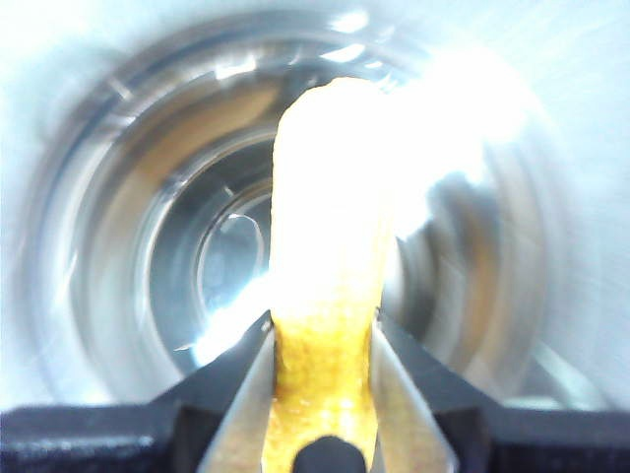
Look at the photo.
Find the corn and give the pixel.
x=325, y=247
